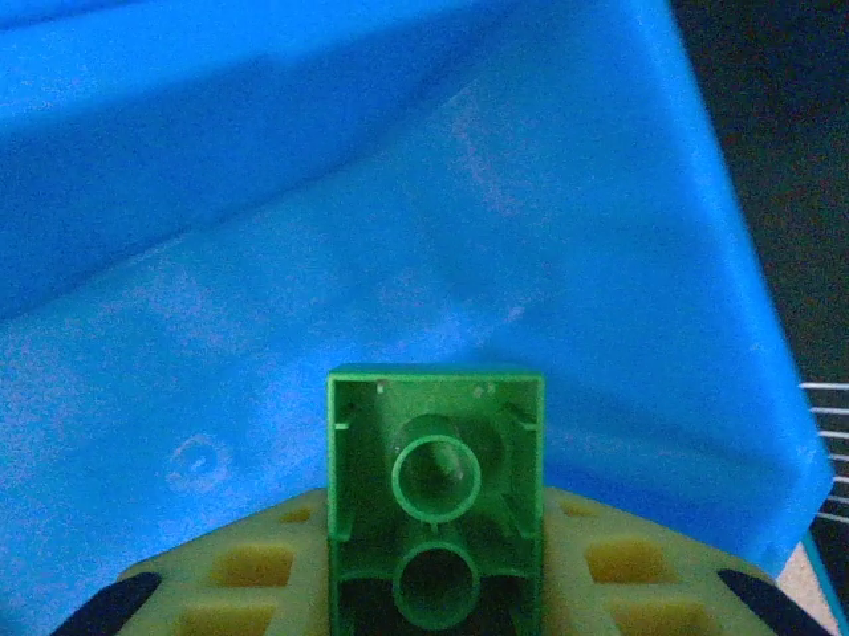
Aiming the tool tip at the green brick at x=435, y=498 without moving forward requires 0.0 centimetres right and 1.5 centimetres up.
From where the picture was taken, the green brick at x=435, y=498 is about 7.7 centimetres away.
